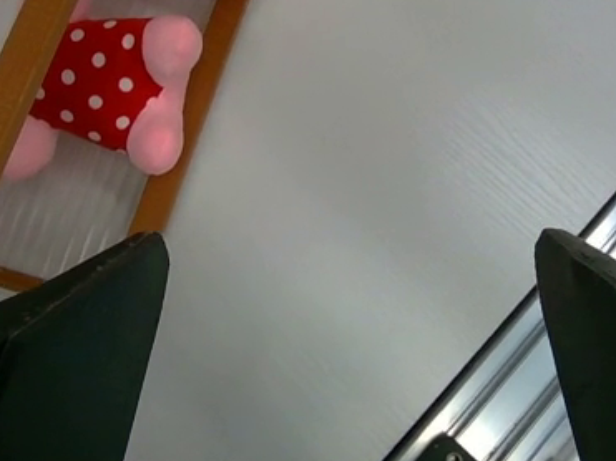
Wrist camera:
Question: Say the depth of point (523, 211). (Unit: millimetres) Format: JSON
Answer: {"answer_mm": 435}

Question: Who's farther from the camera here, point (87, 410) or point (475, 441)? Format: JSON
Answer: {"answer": "point (475, 441)"}

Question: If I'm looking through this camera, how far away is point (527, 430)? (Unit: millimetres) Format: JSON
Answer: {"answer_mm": 413}

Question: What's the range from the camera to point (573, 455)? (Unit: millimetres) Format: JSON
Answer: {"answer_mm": 409}

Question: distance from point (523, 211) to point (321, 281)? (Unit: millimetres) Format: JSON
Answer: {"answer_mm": 145}

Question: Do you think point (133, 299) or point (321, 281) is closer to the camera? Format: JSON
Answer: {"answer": "point (133, 299)"}

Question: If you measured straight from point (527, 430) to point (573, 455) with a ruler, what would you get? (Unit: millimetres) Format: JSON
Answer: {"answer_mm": 32}

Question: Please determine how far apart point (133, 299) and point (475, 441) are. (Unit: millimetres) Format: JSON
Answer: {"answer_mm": 336}

